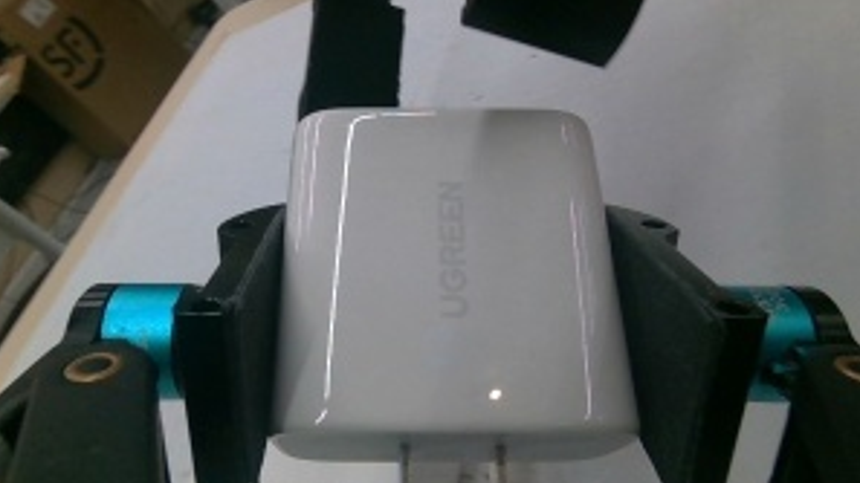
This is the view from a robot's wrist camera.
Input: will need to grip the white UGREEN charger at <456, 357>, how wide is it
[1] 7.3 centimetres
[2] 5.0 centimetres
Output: 2
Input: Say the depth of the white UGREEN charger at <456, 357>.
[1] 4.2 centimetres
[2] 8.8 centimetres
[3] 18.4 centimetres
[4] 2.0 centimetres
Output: 2
